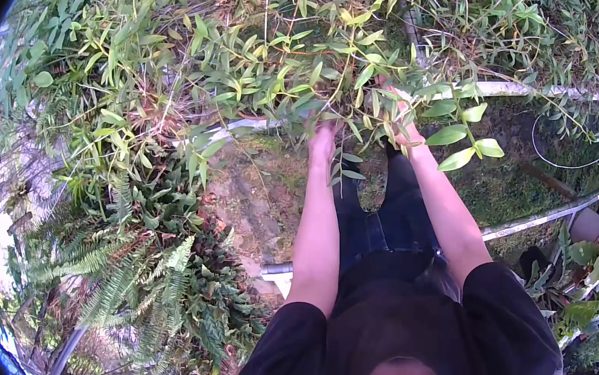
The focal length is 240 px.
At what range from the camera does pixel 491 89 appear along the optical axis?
19.62 inches

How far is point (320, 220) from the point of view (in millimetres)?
448

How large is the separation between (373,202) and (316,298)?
1075mm

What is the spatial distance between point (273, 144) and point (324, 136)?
0.826 m

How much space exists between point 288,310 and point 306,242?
0.135 metres

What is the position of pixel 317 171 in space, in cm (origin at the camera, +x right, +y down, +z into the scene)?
(3.8, -3.2, 49.3)

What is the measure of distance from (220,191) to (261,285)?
2.584 feet

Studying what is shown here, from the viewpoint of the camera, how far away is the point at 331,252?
41.9 cm

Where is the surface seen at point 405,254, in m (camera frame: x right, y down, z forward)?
(0.231, 0.147, 0.472)

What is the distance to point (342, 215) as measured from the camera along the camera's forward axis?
0.629 m

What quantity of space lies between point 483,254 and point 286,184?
1.130 meters

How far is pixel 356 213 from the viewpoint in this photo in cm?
62.8

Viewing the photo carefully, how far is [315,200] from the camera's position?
0.469 metres

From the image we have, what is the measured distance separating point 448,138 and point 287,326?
322 mm

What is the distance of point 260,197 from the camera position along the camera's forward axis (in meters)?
1.416

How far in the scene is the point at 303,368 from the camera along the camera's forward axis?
209 millimetres

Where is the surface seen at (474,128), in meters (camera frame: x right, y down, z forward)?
(0.974, -0.344, 1.049)

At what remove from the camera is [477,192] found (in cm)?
129.1
